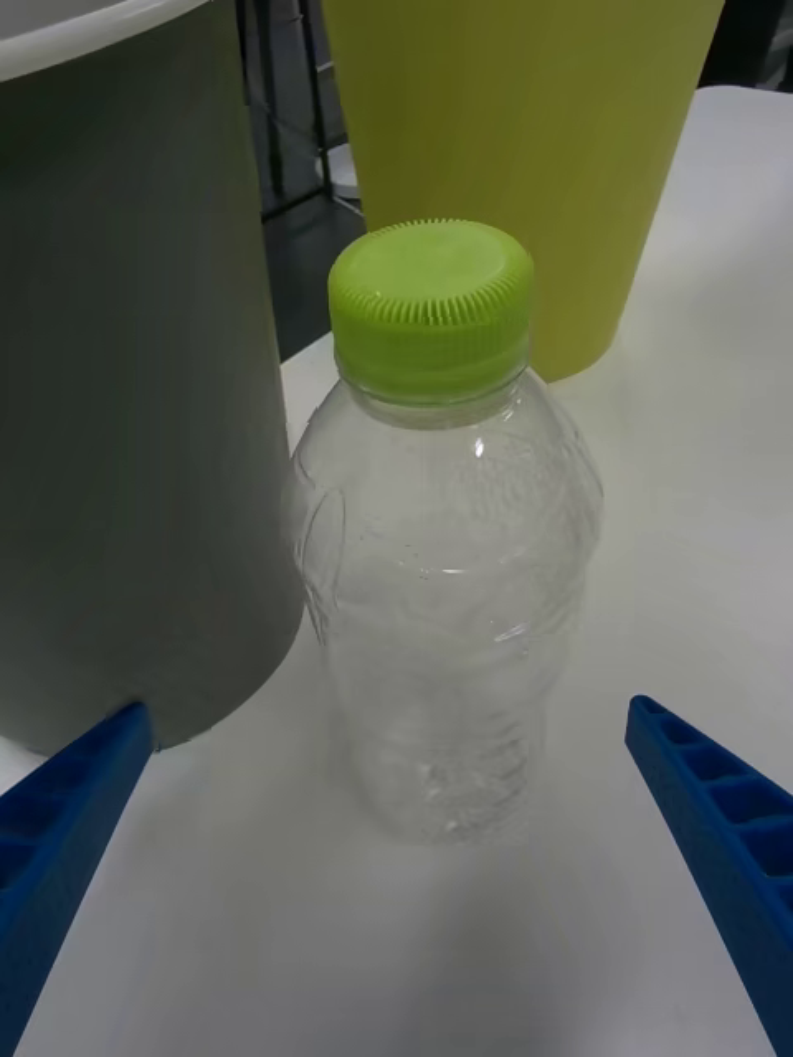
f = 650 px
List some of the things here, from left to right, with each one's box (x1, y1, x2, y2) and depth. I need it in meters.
- gray bin: [0, 0, 302, 751], 0.183 m
- clear plastic bottle: [289, 221, 601, 842], 0.110 m
- yellow bin: [324, 0, 722, 380], 0.279 m

